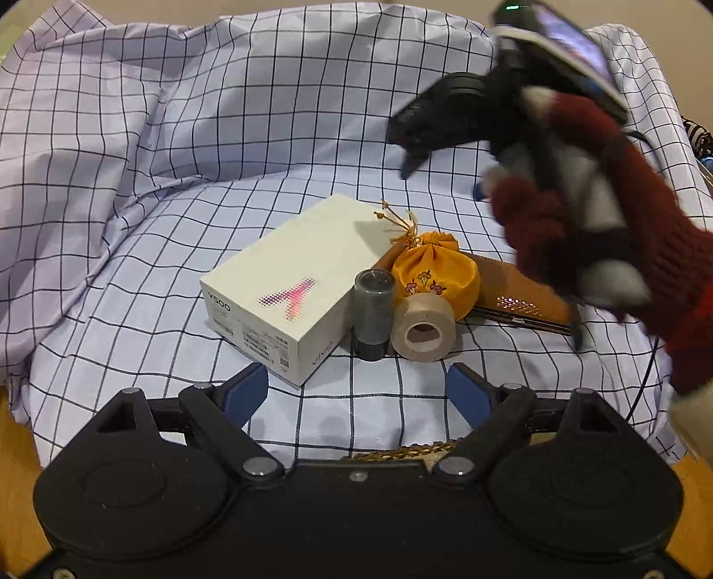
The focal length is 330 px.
Determine the 3D coordinates of the beige tape roll in the camera frame, defined as x forward, y left, z up, and express them in cm.
(23.6, -4.7, -2.2)
